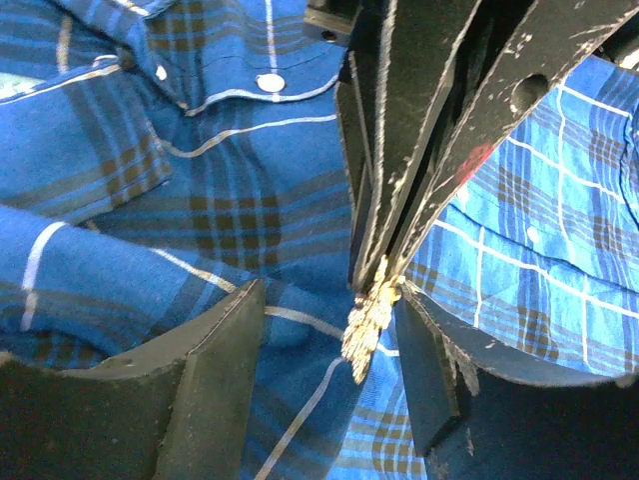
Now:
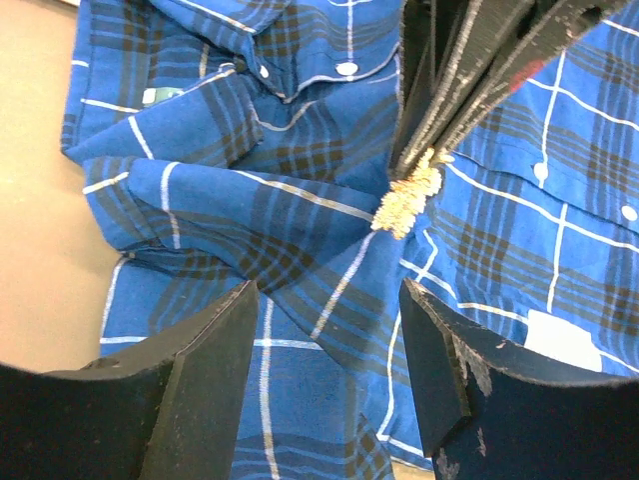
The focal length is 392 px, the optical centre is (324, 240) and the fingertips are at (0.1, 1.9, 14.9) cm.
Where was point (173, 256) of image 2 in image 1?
[15, 341]
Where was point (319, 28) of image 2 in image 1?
[232, 21]
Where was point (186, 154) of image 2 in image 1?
[41, 184]
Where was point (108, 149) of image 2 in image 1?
out of view
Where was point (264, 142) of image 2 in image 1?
[170, 183]
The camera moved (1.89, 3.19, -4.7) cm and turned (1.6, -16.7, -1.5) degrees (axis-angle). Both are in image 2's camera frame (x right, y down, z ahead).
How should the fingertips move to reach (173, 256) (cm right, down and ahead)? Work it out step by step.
Match in image 1: (15, 341)
Lens distortion: small
With the camera's turn undone = (15, 341) rotated by (-1.6, 16.7, 1.5) degrees = (166, 330)
Shift in y = 330 - 256 = 74 px
Pixels from centre = 330 - 240 = 90 px
Depth = (focal length · move down - pixels from centre · move ahead) / shift = (392 · 3.19 - 90 · (-4.7)) / 74 = (1250.48 - (-423)) / 74 = 1673.48 / 74 = 22.6 cm
Right of the camera = (x - centre x) · depth / focal length = (173 - 324) · 22.6 / 392 = -8.7 cm
Down from the camera = (y - centre y) · depth / focal length = (256 - 240) · 22.6 / 392 = 0.9 cm
From the fingertips = (right, down, depth) - fingertips = (-8.7, 0.9, 22.6) - (0.1, 1.9, 14.9) = (-8.8, -1.0, 7.7) cm
Would closing now pinch that exact spot? no
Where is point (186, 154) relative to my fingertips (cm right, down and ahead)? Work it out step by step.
Match in image 1: (41, 184)
Lens distortion: small
With the camera's turn undone = (41, 184) rotated by (-1.6, 16.7, 1.5) degrees = (190, 197)
Shift in y = 197 - 154 = 43 px
Pixels from centre = 197 - 240 = -43 px
Depth = (focal length · move down - pixels from centre · move ahead) / shift = (392 · 3.19 - (-43) · (-4.7)) / 43 = (1250.48 - 202.1) / 43 = 1048.38 / 43 = 24.4 cm
Right of the camera = (x - centre x) · depth / focal length = (186 - 324) · 24.4 / 392 = -8.6 cm
Down from the camera = (y - centre y) · depth / focal length = (154 - 240) · 24.4 / 392 = -5.4 cm
From the fingertips = (right, down, depth) - fingertips = (-8.6, -5.4, 24.4) - (0.1, 1.9, 14.9) = (-8.7, -7.3, 9.5) cm
Would closing now pinch that exact spot? no
